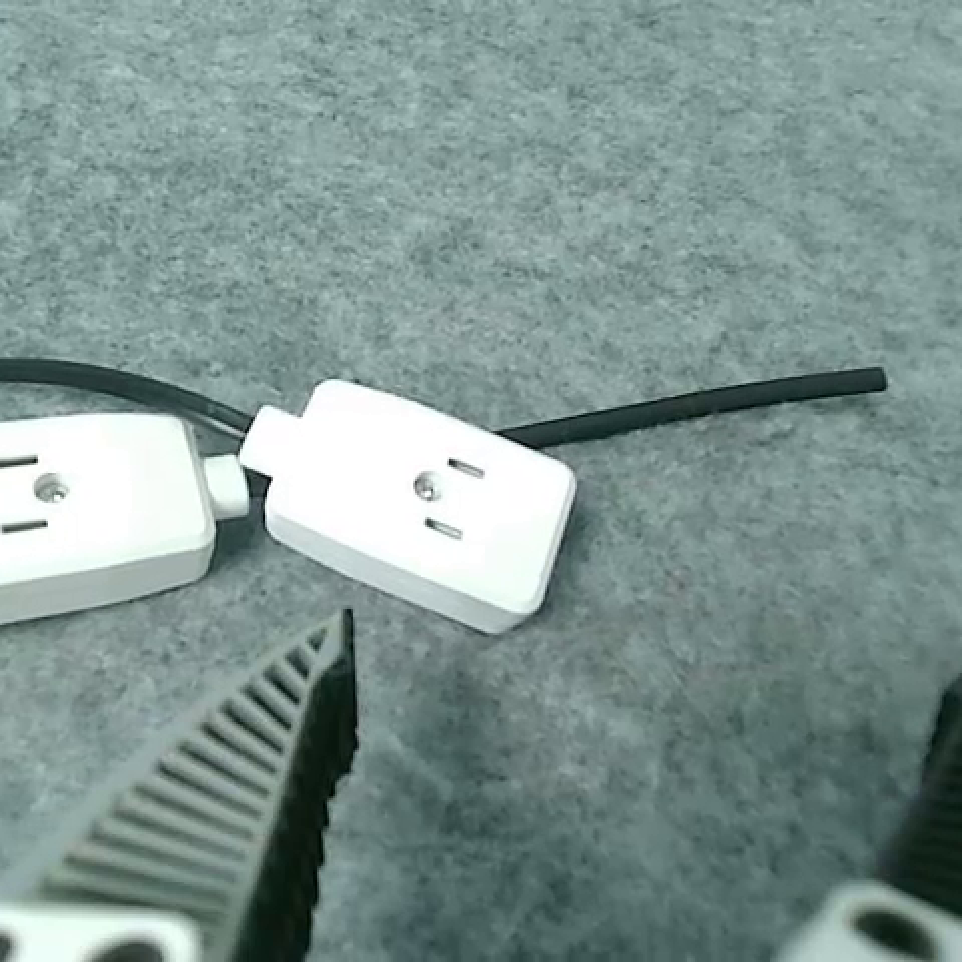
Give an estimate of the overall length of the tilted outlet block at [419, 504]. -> 0.052 m
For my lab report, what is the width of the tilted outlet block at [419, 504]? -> 0.029 m
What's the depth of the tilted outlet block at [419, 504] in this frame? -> 0.139 m
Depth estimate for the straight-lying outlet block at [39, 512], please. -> 0.131 m
